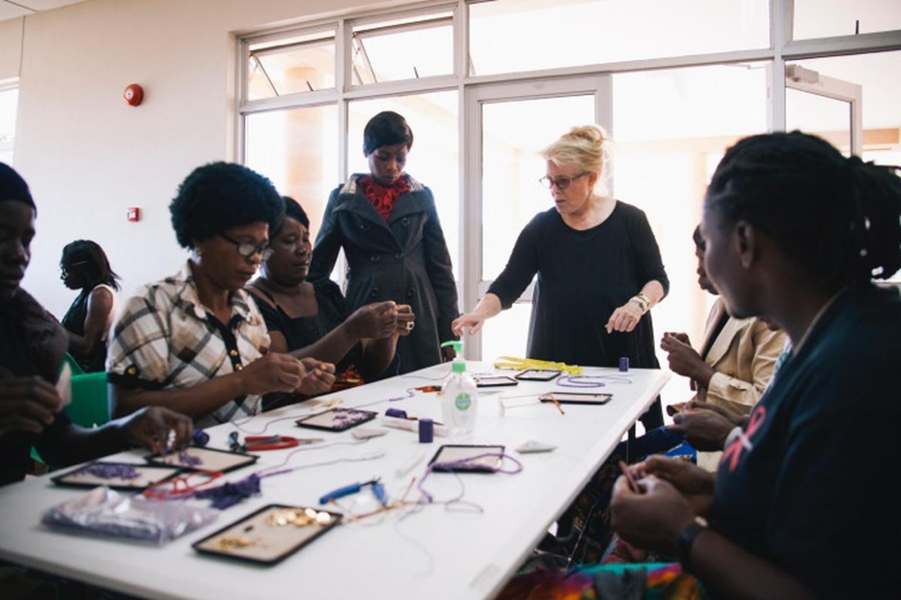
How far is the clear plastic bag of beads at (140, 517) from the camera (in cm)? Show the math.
Opposite edges: (53, 505), (204, 527)
Actual size across the line of sight ≈ 21.5 cm
Apparent size = √((204 - 53)² + (527 - 505)²) = 153 px
Focal length ≈ 660 px
Depth = focal length × actual size / apparent size = 660 × 21.5 / 153 = 92.7 cm
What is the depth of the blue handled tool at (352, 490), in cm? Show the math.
Opposite edges: (319, 498), (387, 499)
Actual size across the line of sight ≈ 11.3 cm
Apparent size = √((387 - 319)² + (499 - 498)²) = 68 px
Depth = focal length × actual size / apparent size = 660 × 11.3 / 68 = 109.7 cm
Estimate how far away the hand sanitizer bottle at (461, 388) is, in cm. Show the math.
Opposite edges: (458, 342), (458, 435)
Actual size across the line of sight ≈ 21.3 cm
Apparent size = 435 - 342 = 93 px
Depth = focal length × actual size / apparent size = 660 × 21.3 / 93 = 151.2 cm
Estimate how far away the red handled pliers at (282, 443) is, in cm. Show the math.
Opposite edges: (242, 444), (323, 440)
Actual size across the line of sight ≈ 16.9 cm
Apparent size = √((323 - 242)² + (444 - 440)²) = 81 px
Depth = focal length × actual size / apparent size = 660 × 16.9 / 81 = 137.7 cm
